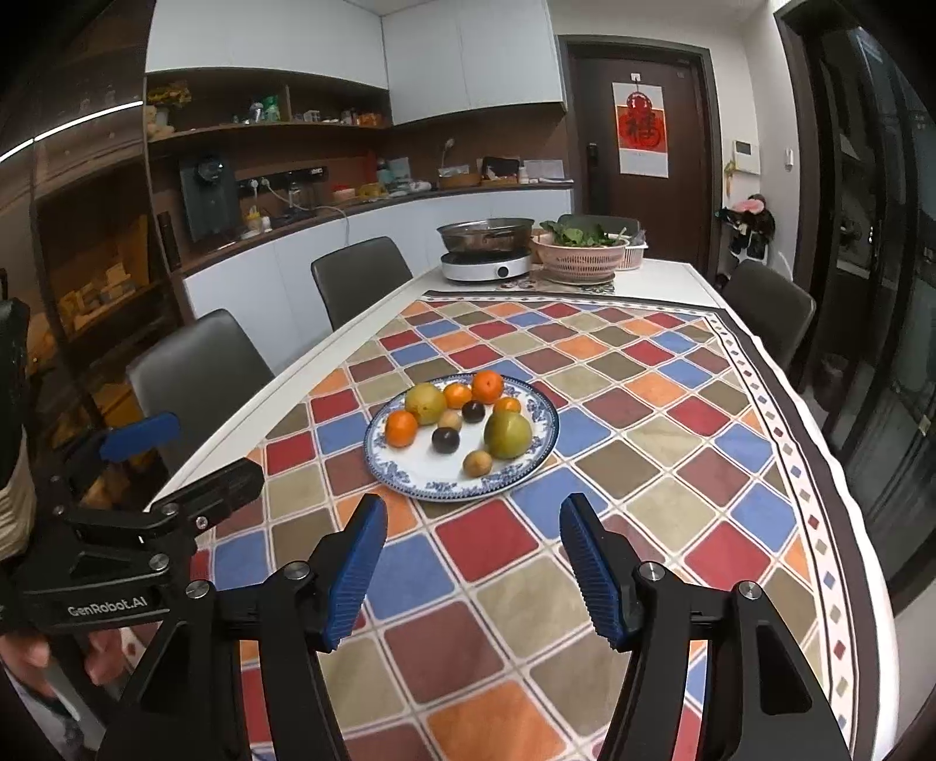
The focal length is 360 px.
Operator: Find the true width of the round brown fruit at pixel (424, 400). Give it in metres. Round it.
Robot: 0.05 m.
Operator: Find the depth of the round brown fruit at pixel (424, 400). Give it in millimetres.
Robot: 402 mm.
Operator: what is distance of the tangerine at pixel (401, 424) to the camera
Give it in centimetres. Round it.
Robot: 38 cm.
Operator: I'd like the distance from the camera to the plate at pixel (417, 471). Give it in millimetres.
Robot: 356 mm.
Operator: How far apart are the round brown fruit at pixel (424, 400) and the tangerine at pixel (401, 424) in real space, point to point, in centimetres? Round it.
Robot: 4 cm.
